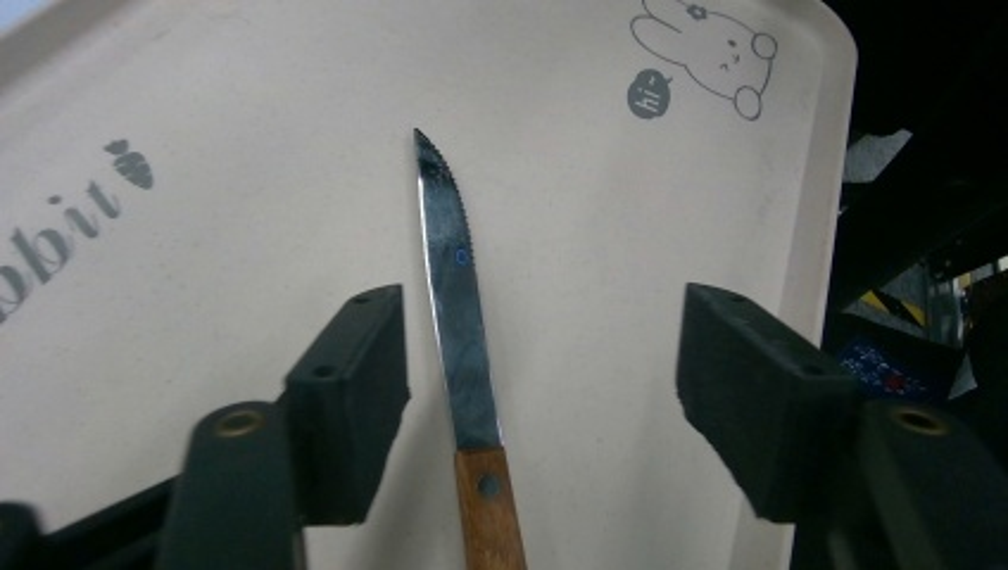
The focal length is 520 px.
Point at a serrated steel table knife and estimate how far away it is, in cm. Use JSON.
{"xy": [490, 533], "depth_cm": 12.6}
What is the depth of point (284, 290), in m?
0.147
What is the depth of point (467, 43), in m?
0.206
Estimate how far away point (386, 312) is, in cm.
8.8
